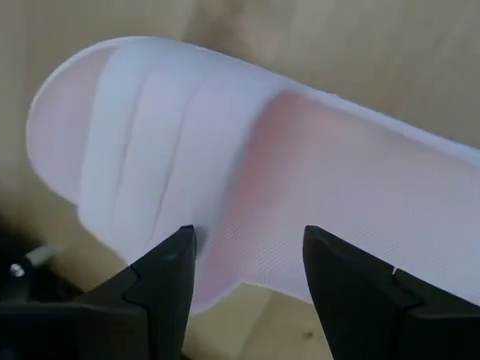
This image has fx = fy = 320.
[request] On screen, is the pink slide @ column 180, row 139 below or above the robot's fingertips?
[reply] above
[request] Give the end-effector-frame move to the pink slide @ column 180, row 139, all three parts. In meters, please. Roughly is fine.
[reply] left by 0.02, up by 0.03 and forward by 0.03
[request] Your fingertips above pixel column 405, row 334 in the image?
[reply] yes
